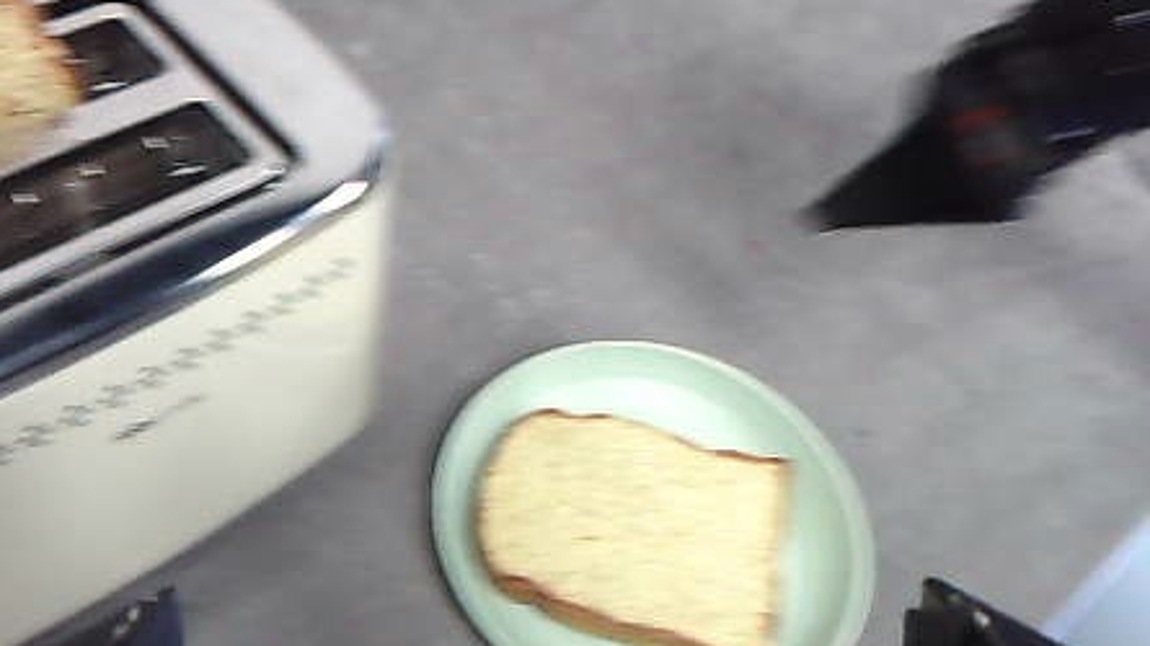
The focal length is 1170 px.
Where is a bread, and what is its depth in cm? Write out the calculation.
Location: (637, 538)
Endpoints: (479, 496), (779, 576)
Span in pixels = sqrt((779 - 479)^2 + (576 - 496)^2) = 310 px
Actual span: about 14.3 cm
Depth = focal length * actual span / span in pixels = 1170 * 14.3 / 310 = 54.0 cm
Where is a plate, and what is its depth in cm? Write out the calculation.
Location: (828, 543)
Endpoints: (435, 536), (869, 536)
Span in pixels = 869 - 435 = 434 px
Actual span: about 21.3 cm
Depth = focal length * actual span / span in pixels = 1170 * 21.3 / 434 = 57.4 cm
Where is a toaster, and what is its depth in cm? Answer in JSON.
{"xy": [89, 440], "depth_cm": 39.7}
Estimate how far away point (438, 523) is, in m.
0.539
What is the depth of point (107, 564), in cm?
46.8
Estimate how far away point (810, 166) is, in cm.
73.5
